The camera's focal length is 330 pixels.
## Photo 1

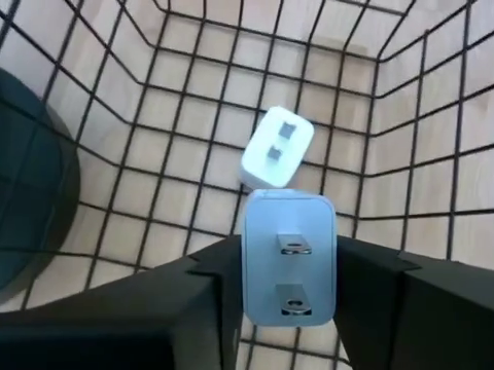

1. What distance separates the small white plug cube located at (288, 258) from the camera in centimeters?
approx. 8.6 centimeters
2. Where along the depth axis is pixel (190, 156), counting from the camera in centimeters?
approx. 21.5 centimeters
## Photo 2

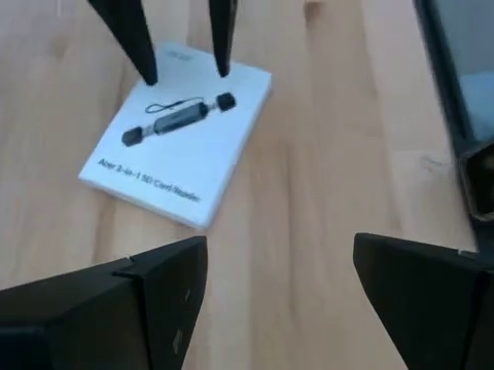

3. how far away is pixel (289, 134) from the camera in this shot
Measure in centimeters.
approx. 22.8 centimeters
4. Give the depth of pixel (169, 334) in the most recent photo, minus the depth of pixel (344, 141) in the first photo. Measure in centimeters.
-15.0 centimeters
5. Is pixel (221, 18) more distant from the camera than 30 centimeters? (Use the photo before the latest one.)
no
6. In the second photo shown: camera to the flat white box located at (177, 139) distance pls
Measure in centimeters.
approx. 20.9 centimeters
